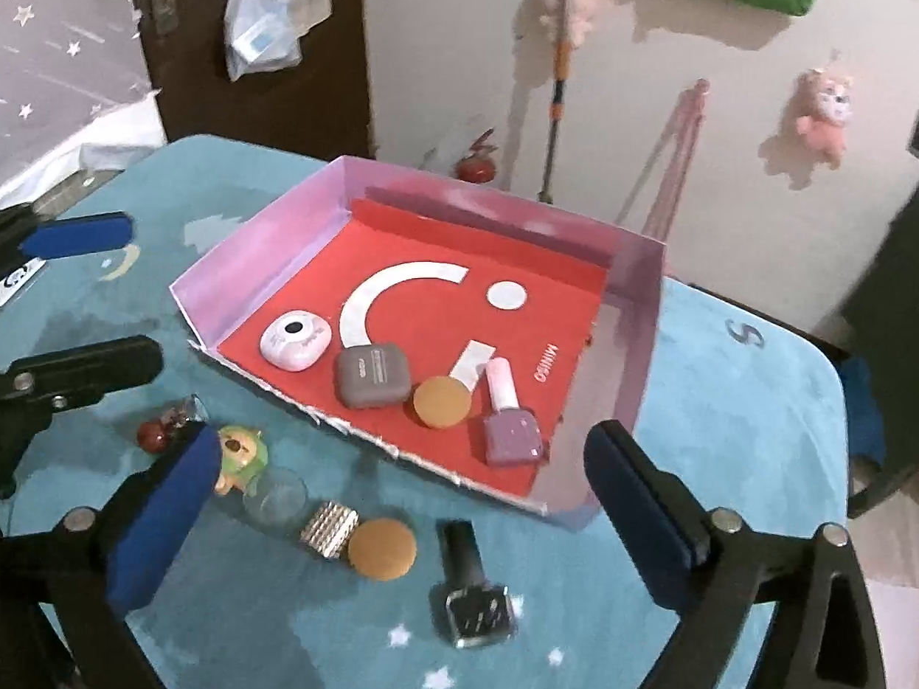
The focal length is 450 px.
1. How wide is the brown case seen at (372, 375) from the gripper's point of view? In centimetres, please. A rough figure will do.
It measures about 5 centimetres.
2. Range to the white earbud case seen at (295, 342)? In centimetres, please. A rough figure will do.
Roughly 32 centimetres.
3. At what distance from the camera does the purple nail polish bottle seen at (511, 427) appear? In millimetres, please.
Estimated at 271 millimetres.
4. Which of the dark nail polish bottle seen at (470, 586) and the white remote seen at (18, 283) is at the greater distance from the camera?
The white remote is the farther one.
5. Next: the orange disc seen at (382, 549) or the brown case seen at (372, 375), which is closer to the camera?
The orange disc is the nearer one.
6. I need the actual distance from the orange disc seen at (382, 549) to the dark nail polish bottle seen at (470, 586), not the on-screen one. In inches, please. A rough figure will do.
approx 2 inches
